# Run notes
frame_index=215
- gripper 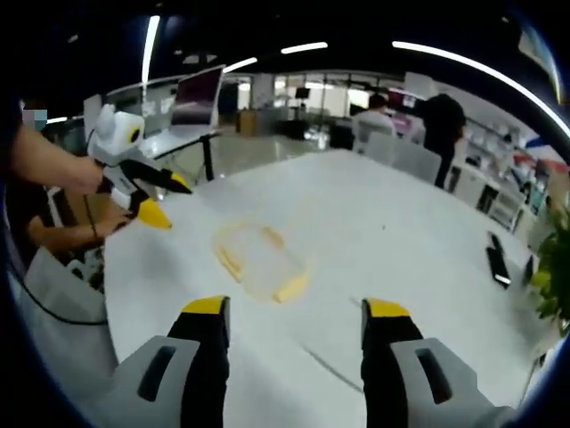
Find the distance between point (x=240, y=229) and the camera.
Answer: Around 0.385 m.
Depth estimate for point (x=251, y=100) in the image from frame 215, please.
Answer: 4.910 m or so.
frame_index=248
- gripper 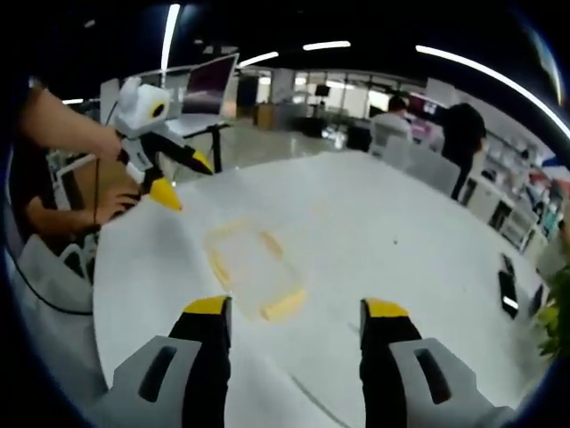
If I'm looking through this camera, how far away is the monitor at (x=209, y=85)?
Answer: 0.502 m.
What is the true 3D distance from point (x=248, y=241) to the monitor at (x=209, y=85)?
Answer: Straight line: 0.577 m.
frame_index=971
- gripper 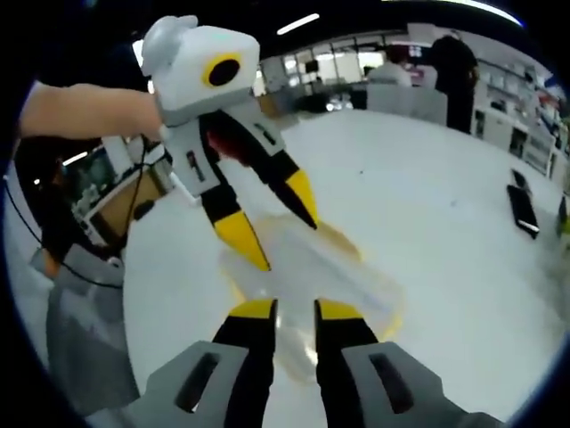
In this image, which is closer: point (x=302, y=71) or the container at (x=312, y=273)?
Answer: Pretty sure it's the container at (x=312, y=273).
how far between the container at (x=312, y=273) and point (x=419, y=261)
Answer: Somewhere around 0.145 m.
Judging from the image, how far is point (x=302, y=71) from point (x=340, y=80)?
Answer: Looks like 1.156 m.
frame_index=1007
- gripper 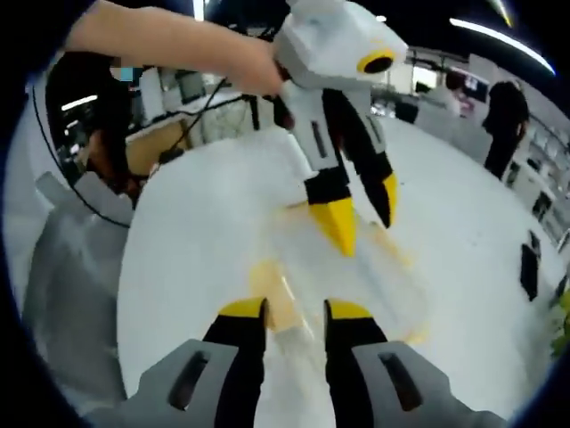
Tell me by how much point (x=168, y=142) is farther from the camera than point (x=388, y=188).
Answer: Roughly 1.330 m farther from the camera.
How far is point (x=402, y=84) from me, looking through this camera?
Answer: Maybe 3.333 m.
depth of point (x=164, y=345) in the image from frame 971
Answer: Approximately 0.179 m.
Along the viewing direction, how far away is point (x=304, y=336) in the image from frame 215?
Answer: Around 0.213 m.
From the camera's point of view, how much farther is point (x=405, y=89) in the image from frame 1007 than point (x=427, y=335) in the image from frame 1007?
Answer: That's about 3.205 m.
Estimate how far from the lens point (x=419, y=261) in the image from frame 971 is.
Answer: It's roughly 0.204 m from the lens.
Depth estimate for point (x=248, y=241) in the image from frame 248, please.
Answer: Somewhere near 0.335 m.
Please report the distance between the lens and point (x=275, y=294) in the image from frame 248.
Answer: Estimated at 0.252 m.
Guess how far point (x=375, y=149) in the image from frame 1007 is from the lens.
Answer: The camera is 0.141 m from point (x=375, y=149) in the image from frame 1007.
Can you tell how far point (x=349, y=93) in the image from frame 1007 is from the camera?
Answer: Somewhere near 0.128 m.
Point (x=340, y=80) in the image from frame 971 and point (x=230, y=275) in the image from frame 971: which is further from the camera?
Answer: Point (x=340, y=80) in the image from frame 971 is further away.
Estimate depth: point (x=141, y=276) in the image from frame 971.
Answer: Maybe 0.296 m.
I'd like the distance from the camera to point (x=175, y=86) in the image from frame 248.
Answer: I'd estimate 3.593 m.
